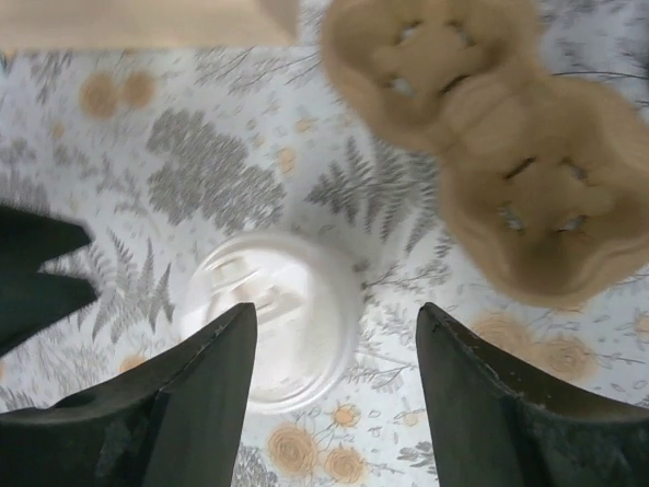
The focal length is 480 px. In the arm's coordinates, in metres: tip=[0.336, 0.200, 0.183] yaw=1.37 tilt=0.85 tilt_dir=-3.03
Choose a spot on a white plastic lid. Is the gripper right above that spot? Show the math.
White plastic lid: pixel (269, 270)
Going straight down, the gripper lands at: (425, 257)
Gap right in the image ≈ -0.052 m
Gap up in the image ≈ 0.003 m
Image right, in the arm's axes = (cos(yaw), sin(yaw)) = (cos(1.37), sin(1.37)) = (0.199, 0.980)
Image up, in the arm's axes = (-sin(yaw), cos(yaw)) = (-0.980, 0.199)
Move = gap right × image right + gap up × image up = -0.052 × (0.199, 0.980) + 0.003 × (-0.980, 0.199) = (-0.013, -0.050) m
Target = tip + move = (0.336, 0.200) + (-0.013, -0.050) = (0.323, 0.150) m
Distance to move = √((-0.013)² + (-0.050)²) = 0.052 m
Lined up (within 0.02 m)? 0.052 ≥ 0.02, so no
